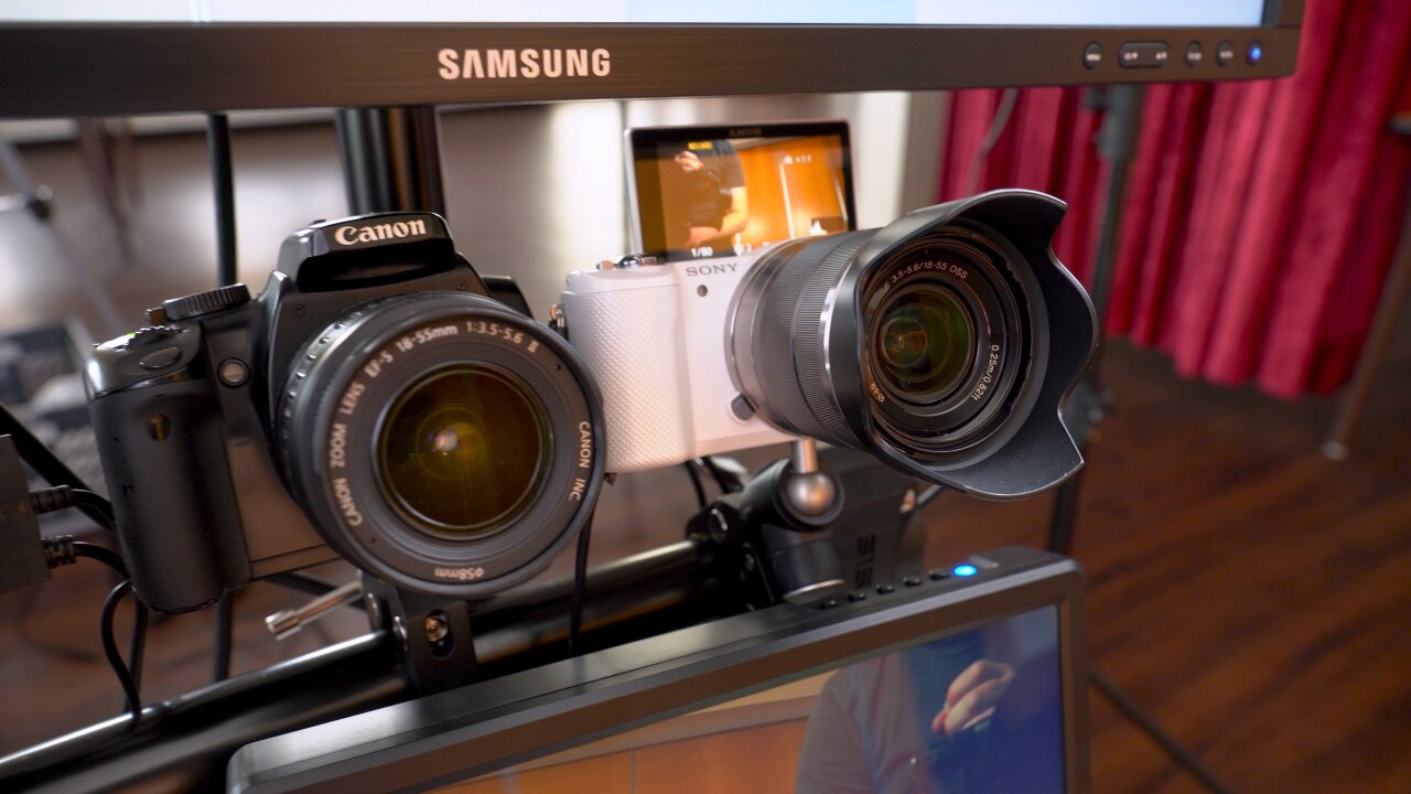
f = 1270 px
Which lies at the greater depth: the black cable at pixel (223, 195) or the camera hand grip? Tell me briefly. The black cable is further away.
Before I do anything, I need to know how wide the camera hand grip is. Report lengths in meters. Roughly is fine. Tell me briefly. I'd estimate 0.03m.
Please tell me the depth of the zoom ring at pixel (801, 340) as seen from the camera. Report lengths in meters. Roughly is fine. Tell me briefly. The depth is 0.36m.
